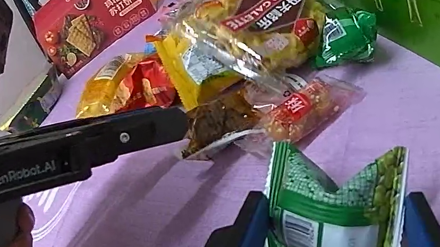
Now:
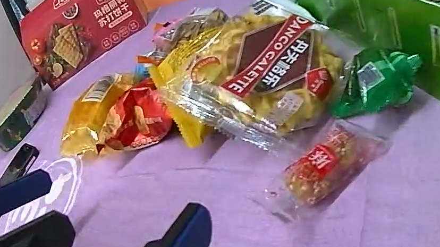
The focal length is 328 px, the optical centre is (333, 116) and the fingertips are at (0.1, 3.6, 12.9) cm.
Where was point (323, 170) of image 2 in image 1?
[298, 115]
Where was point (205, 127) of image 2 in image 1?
[202, 90]
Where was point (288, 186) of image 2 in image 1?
[266, 129]
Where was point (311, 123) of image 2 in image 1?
[294, 64]
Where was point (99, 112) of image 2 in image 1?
[110, 88]
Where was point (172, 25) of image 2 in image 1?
[177, 4]
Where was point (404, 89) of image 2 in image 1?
[366, 43]
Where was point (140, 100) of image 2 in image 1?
[147, 72]
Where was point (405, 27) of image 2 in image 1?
out of view
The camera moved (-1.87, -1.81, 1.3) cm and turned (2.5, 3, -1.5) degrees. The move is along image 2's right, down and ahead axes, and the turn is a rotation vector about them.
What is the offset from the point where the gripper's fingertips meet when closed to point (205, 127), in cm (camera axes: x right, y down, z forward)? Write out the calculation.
Match in image 1: (202, 90)
Lens distortion: too large to triangulate
Estimated depth ≈ 20.9 cm
Right of the camera ≈ -8.6 cm
Down from the camera ≈ 0.7 cm
From the fingertips = (right, down, depth) - fingertips = (-8.6, 0.7, 20.9) - (0.1, 3.6, 12.9) = (-8.7, -2.9, 8.0) cm
Between the fingers? no
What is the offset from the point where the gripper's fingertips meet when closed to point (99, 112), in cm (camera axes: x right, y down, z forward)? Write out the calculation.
Match in image 1: (110, 88)
Lens distortion: too large to triangulate
Estimated depth ≈ 24.2 cm
Right of the camera ≈ -21.3 cm
Down from the camera ≈ -0.4 cm
From the fingertips = (right, down, depth) - fingertips = (-21.3, -0.4, 24.2) - (0.1, 3.6, 12.9) = (-21.4, -4.0, 11.3) cm
Between the fingers? no
